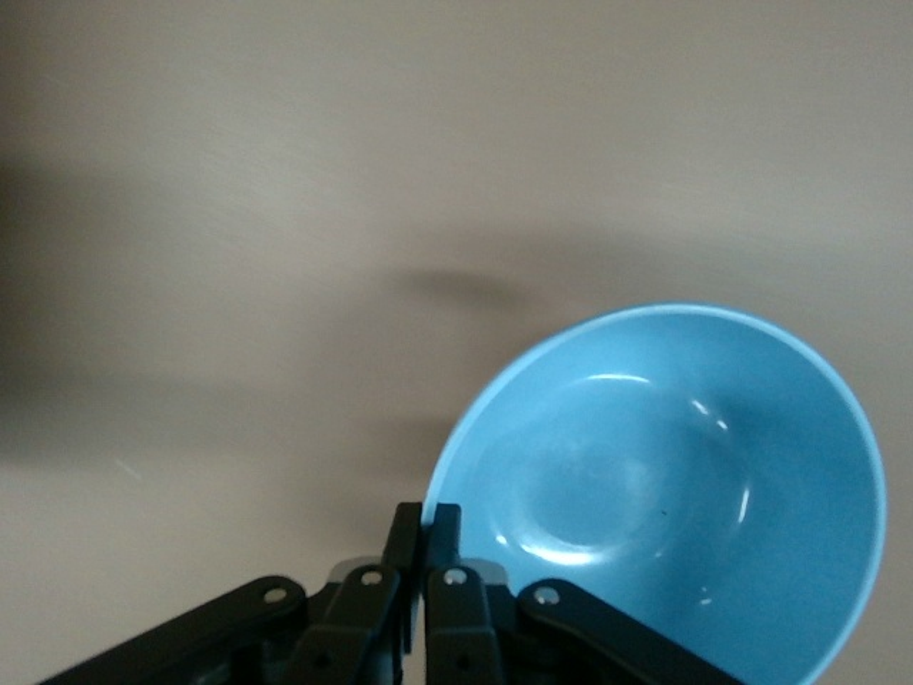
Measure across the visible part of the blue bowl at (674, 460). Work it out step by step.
Real size ≈ 12.5 cm
Edges: (482, 394), (880, 550)
Apparent size = √((880 - 482)² + (550 - 394)²) = 427 px
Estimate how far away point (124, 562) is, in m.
0.26
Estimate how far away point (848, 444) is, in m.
0.16
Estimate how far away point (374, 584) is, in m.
0.12
